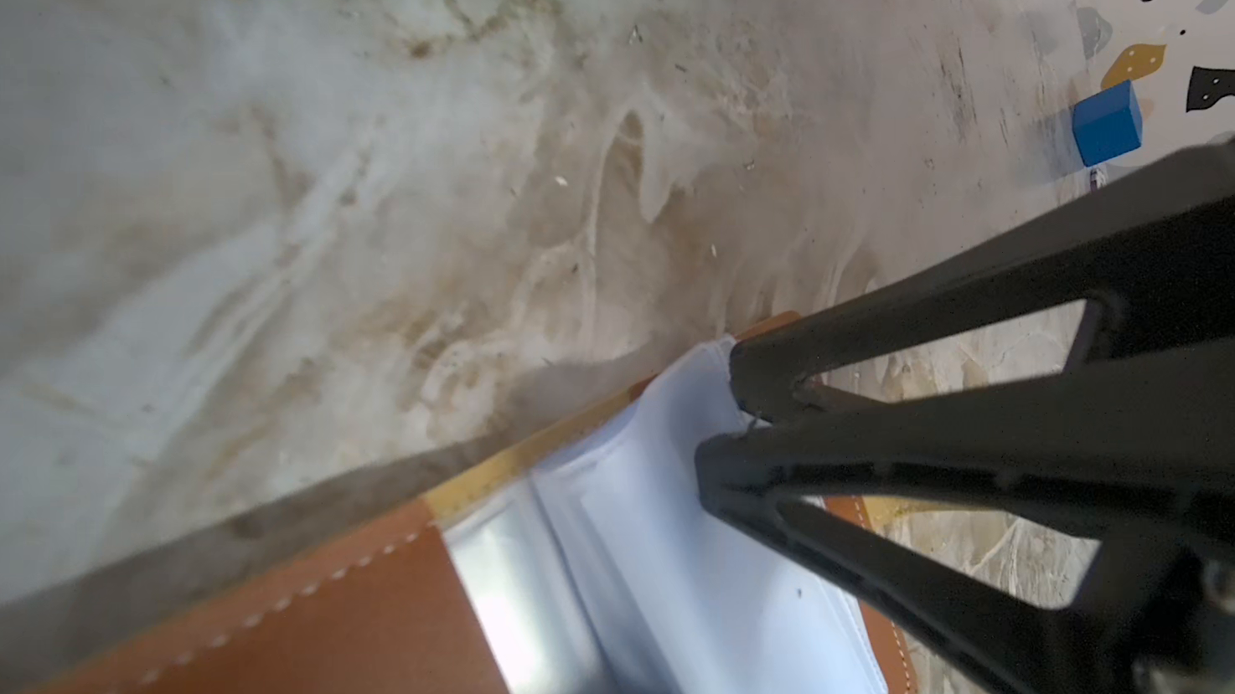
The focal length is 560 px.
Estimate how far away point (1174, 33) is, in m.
0.44
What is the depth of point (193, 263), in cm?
6.8
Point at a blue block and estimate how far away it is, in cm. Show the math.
Location: (1105, 115)
Edge pixels: (1096, 95), (1119, 155)
Apparent span = √((1119 − 1096)² + (155 − 95)²) = 64 px
Actual span ≈ 4.0 cm
Depth = focal length × actual span / apparent span = 560 × 4.0 / 64 = 35.0 cm
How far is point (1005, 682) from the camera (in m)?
0.09
